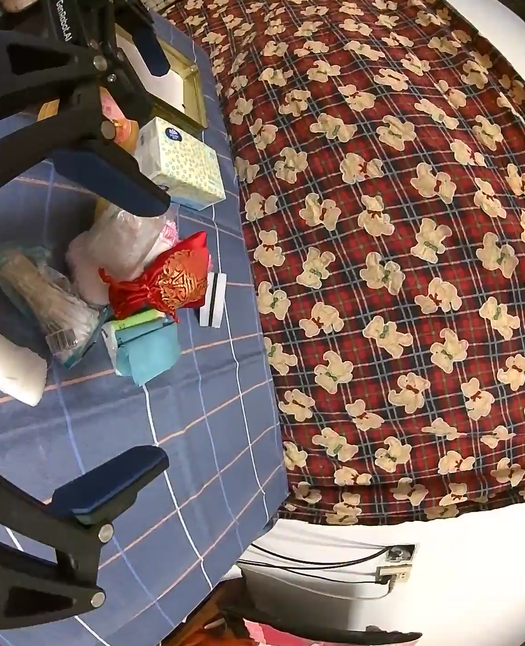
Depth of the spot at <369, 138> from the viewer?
14.7 inches.
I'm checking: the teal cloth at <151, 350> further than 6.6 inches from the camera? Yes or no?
Yes.
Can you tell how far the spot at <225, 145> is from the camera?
19.3 inches.
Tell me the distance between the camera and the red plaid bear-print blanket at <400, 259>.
15.7 inches.
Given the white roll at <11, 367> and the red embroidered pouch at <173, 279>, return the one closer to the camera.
The white roll.
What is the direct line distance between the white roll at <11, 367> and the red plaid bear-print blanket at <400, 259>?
19.2 inches.
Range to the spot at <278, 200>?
18.8 inches.
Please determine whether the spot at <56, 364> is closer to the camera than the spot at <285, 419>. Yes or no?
Yes.
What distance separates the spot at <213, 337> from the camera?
15.1 inches.
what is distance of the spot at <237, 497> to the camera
14.2 inches.
